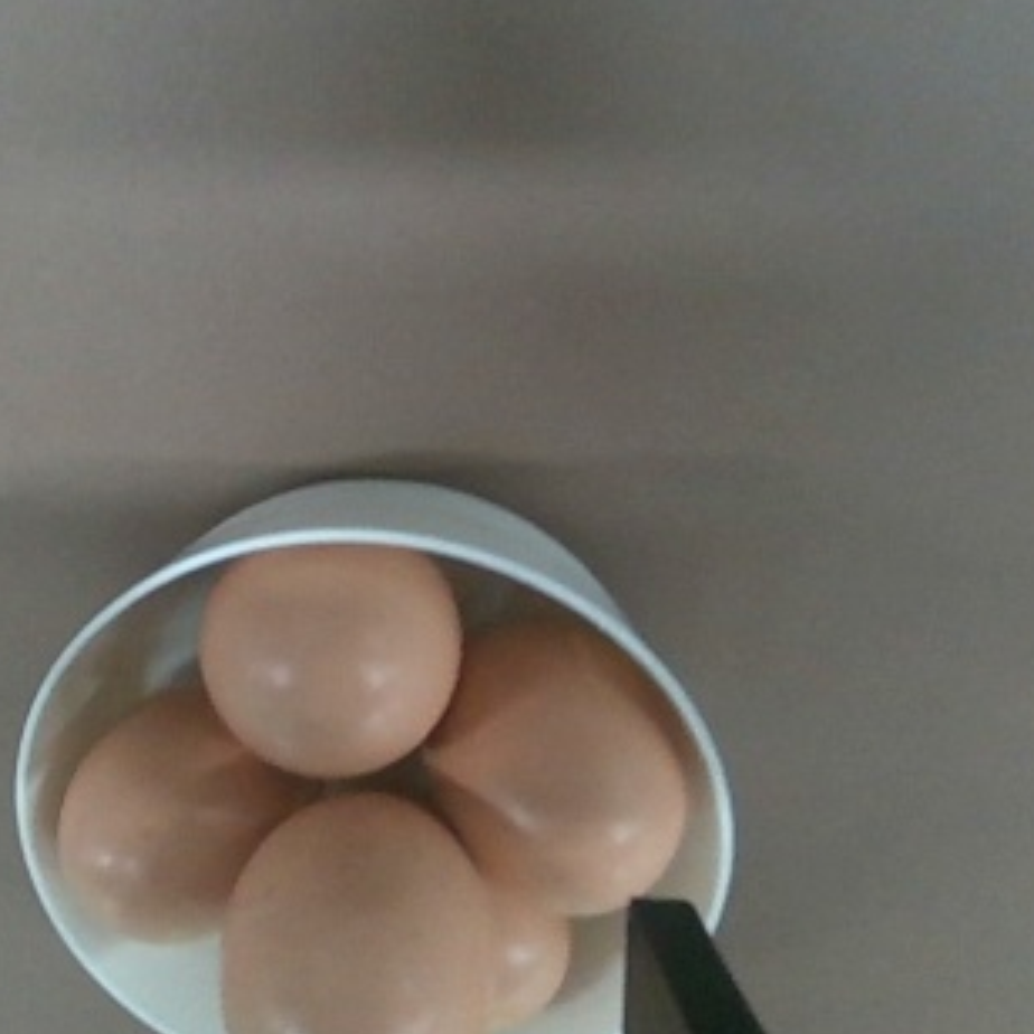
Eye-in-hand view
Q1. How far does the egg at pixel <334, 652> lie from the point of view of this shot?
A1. 19.4 centimetres.

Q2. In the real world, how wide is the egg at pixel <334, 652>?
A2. I'd estimate 4.1 centimetres.

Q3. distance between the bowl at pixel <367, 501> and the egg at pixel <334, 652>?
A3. roughly 3.4 centimetres

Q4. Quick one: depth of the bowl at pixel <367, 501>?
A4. I'd estimate 22.0 centimetres.

